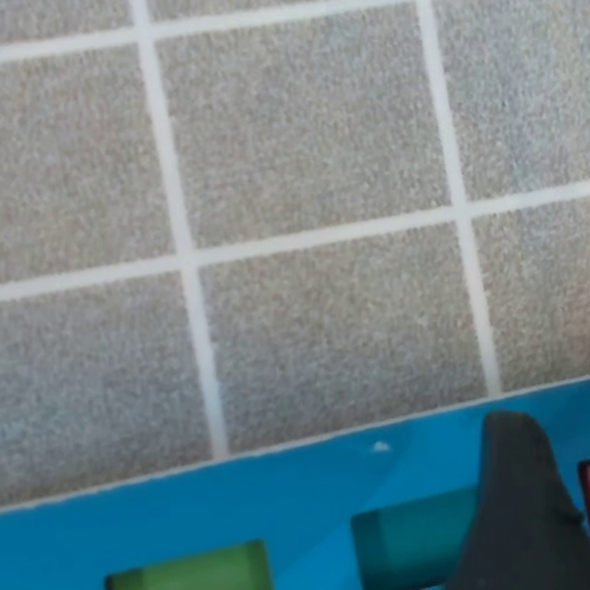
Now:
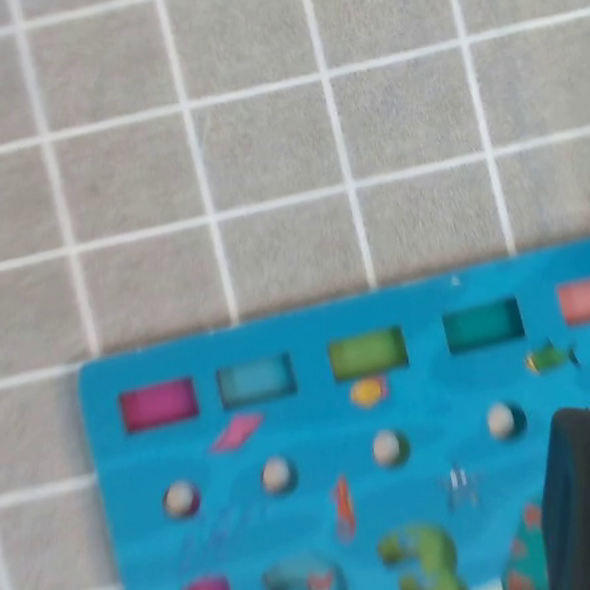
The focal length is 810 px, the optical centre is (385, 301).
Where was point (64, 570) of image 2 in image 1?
out of view
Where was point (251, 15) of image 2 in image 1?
out of view
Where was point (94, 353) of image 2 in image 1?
out of view
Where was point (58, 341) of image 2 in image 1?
out of view
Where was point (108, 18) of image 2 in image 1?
out of view
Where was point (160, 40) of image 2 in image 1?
out of view
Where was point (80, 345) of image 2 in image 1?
out of view
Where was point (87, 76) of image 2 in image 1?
out of view
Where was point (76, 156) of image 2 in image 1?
out of view
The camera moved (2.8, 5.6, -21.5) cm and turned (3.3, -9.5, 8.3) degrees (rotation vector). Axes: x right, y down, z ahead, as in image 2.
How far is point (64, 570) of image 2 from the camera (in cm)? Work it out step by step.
Same point in image 1: out of view, so can't triangulate
Depth ≈ 33.8 cm
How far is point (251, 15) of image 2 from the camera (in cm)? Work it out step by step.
Same point in image 1: out of view, so can't triangulate
Depth ≈ 36.0 cm
